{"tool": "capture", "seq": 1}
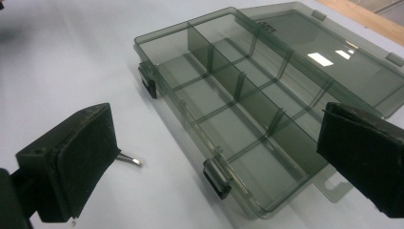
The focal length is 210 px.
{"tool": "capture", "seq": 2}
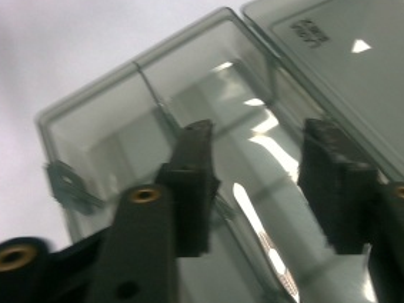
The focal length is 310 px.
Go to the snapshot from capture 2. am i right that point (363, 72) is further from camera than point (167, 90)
no
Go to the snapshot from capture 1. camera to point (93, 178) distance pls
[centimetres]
7.3 centimeters
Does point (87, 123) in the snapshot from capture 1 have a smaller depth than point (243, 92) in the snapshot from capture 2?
yes
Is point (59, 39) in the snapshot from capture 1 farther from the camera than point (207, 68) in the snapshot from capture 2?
yes
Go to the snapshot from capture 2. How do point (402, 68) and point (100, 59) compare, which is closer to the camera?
point (402, 68)
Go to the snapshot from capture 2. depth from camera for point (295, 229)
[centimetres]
15.6 centimeters
